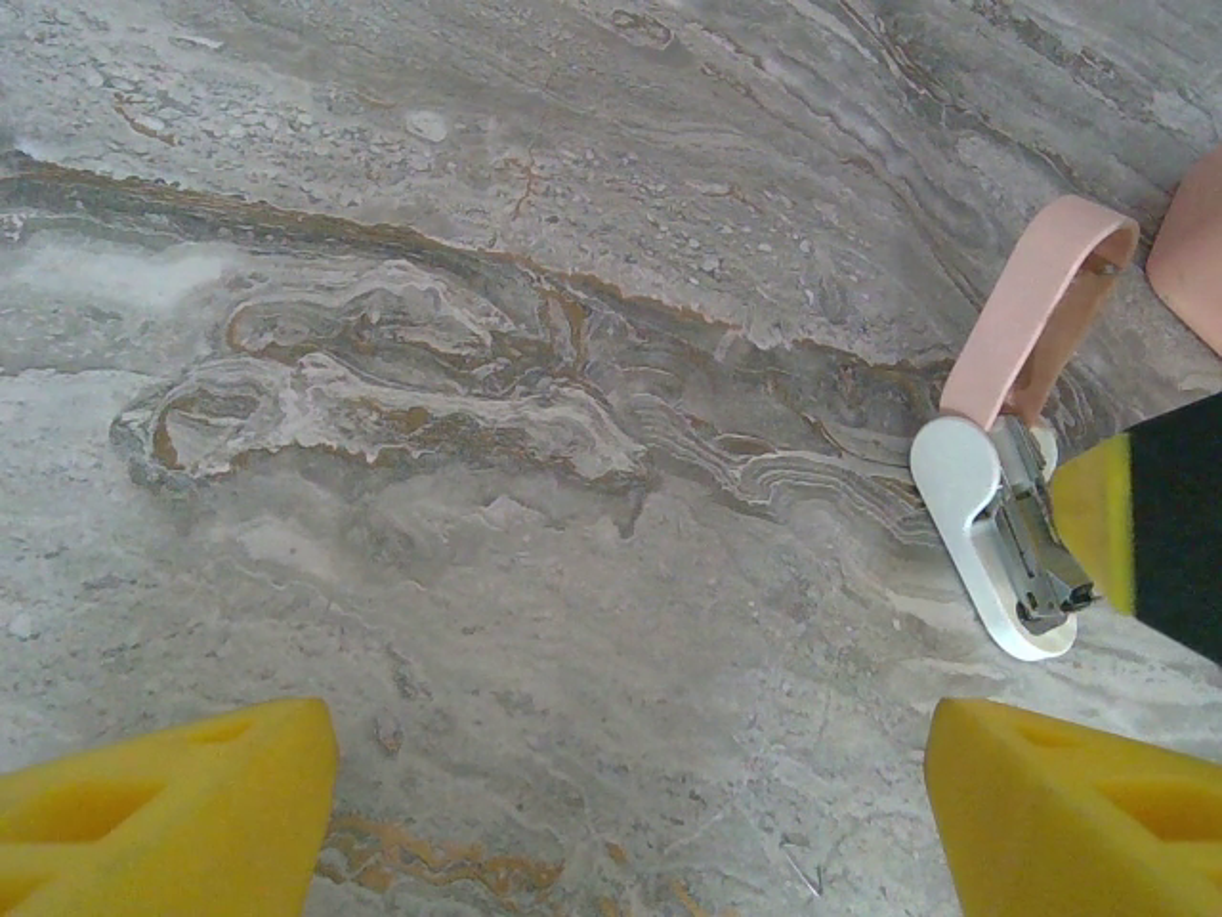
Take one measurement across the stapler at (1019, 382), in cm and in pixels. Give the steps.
True size ≈ 10.3 cm
Edge pixels: (991, 637), (1039, 213)
Apparent size = √((1039 − 991)² + (637 − 213)²) = 427 px
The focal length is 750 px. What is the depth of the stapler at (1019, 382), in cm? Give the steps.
Depth = focal length × true size / apparent size = 750 × 10.3 / 427 = 18.1 cm
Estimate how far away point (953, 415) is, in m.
0.190
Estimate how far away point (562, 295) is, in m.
0.185
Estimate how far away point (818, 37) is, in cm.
28.3
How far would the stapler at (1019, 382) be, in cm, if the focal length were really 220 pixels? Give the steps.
Depth = focal length × true size / apparent size = 220 × 10.3 / 427 = 5.3 cm
